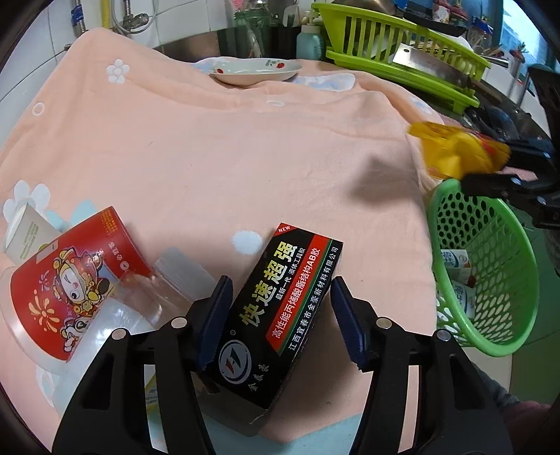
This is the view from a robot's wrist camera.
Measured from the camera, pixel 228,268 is 6 inches away.
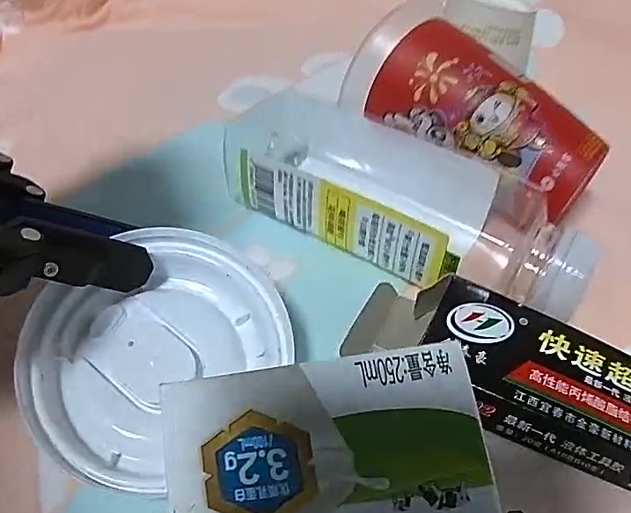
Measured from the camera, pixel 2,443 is 7 inches away.
